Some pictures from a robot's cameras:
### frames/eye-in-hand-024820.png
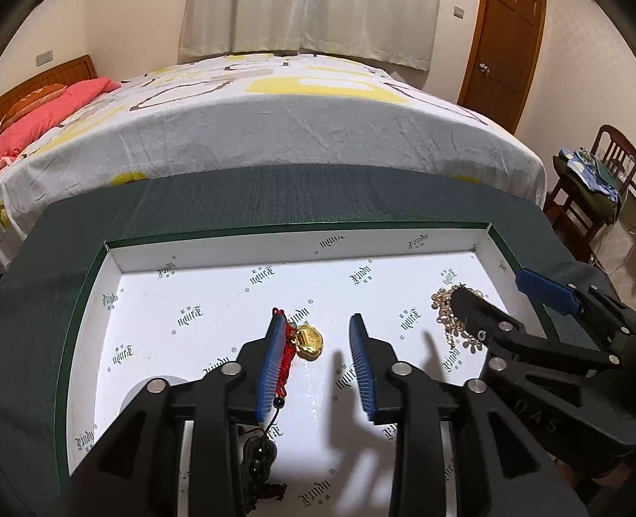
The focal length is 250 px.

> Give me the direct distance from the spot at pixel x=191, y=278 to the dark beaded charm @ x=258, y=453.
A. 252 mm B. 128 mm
B
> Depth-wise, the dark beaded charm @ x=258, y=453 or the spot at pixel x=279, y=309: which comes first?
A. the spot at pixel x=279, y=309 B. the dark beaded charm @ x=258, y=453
B
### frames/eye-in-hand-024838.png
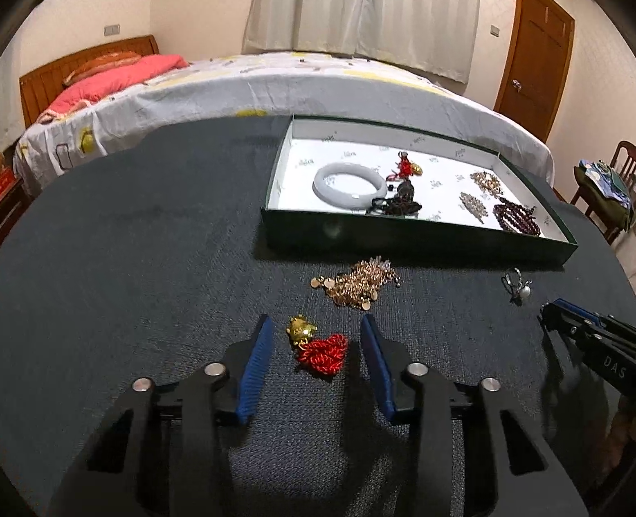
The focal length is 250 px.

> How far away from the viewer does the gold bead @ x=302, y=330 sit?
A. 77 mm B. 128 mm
B
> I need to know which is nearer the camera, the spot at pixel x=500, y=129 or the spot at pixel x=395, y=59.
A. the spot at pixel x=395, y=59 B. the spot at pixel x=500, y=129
B
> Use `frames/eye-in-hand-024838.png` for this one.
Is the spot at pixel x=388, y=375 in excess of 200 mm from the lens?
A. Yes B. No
B
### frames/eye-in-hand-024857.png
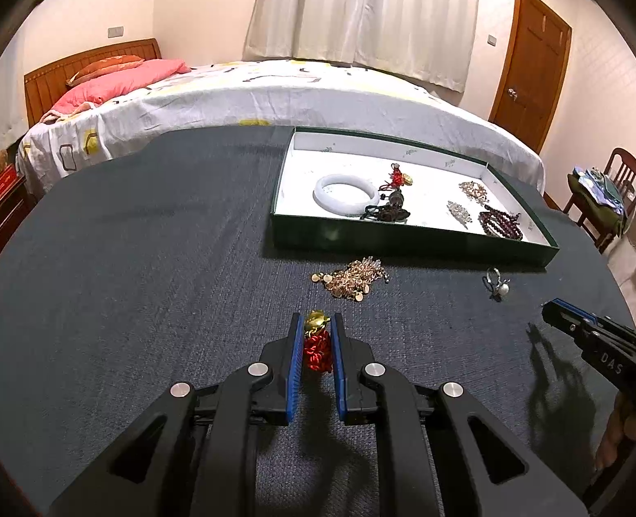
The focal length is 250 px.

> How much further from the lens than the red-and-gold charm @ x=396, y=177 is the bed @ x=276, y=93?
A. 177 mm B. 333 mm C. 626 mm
A
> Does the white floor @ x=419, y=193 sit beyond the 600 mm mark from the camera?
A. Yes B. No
B
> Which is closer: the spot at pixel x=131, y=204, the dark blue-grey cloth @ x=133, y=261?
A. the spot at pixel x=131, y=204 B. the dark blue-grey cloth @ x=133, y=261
B
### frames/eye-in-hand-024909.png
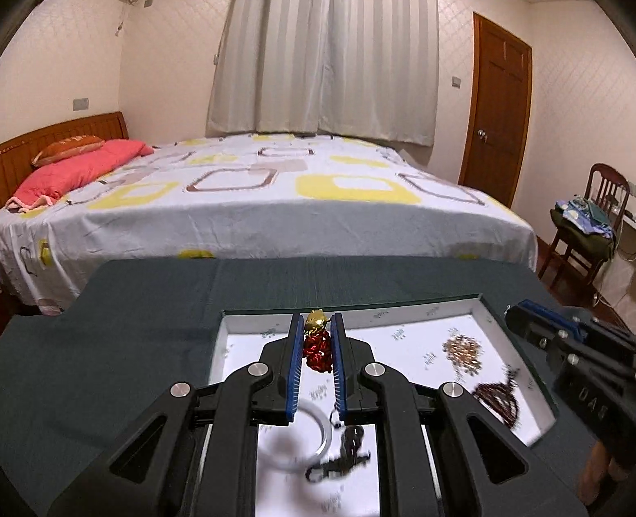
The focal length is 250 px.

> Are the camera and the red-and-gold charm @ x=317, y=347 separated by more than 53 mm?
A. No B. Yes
B
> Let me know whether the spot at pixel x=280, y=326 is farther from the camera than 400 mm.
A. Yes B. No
B
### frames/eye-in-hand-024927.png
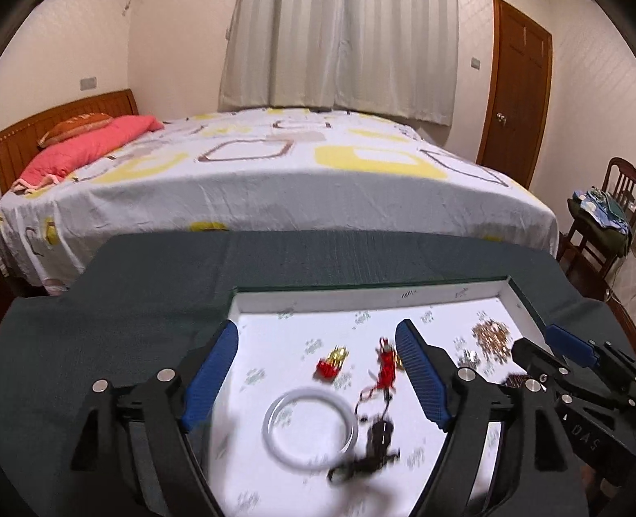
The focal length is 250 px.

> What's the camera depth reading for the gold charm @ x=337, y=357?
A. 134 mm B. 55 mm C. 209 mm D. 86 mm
C
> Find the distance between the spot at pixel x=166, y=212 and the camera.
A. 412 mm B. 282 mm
A
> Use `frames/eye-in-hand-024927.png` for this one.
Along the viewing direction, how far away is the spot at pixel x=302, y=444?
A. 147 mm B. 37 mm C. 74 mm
A
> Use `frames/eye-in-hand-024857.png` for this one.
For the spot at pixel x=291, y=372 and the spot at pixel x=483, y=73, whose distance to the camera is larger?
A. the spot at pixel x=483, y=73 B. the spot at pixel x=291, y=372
A
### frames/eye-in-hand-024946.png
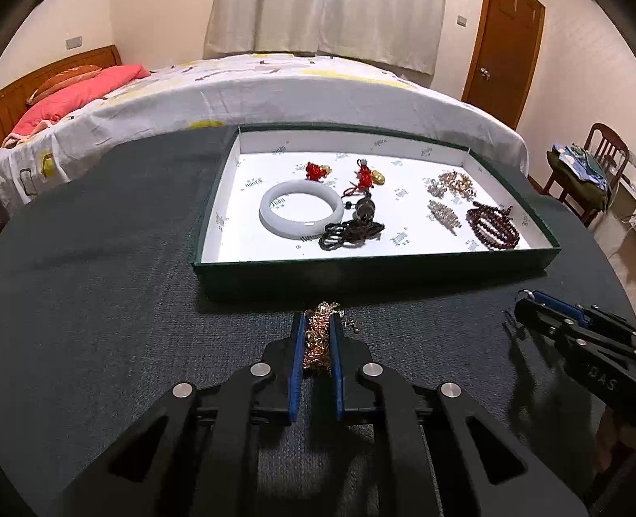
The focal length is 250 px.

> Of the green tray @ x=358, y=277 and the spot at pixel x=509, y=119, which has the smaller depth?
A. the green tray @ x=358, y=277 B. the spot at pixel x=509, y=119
A
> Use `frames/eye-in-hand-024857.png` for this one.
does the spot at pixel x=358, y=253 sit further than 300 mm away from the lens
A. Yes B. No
B
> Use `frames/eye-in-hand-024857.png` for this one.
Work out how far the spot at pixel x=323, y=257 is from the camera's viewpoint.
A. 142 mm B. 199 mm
B
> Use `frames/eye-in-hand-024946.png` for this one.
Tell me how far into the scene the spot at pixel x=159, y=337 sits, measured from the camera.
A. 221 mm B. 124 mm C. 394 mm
B
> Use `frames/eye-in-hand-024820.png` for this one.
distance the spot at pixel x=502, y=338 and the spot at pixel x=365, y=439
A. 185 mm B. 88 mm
B
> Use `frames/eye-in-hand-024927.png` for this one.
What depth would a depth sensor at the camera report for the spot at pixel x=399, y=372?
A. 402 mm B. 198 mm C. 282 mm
B
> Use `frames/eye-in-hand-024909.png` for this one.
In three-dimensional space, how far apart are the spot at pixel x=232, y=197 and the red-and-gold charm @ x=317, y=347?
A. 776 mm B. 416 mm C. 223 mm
B
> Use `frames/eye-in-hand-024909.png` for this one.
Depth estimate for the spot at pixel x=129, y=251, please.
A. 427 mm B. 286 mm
A
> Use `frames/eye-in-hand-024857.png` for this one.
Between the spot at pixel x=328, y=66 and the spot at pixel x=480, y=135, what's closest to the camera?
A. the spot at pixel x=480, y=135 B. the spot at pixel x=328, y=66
A
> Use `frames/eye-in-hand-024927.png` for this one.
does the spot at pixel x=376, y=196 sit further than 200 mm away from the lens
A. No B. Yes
B
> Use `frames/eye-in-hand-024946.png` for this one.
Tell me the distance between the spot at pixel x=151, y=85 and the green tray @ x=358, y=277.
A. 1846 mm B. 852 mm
B
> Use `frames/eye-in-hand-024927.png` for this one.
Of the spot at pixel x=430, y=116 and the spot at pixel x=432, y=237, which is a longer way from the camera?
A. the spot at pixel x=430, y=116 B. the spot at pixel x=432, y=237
A
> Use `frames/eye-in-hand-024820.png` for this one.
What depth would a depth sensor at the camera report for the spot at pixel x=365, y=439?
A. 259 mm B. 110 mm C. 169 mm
B
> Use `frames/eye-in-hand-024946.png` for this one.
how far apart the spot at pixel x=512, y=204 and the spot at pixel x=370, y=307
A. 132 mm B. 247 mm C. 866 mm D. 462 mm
B
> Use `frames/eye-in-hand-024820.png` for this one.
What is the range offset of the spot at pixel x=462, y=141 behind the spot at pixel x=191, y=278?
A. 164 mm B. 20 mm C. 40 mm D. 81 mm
A
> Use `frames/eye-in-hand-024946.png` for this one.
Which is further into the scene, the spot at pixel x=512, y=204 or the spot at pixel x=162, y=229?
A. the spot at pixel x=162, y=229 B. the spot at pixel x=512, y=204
B
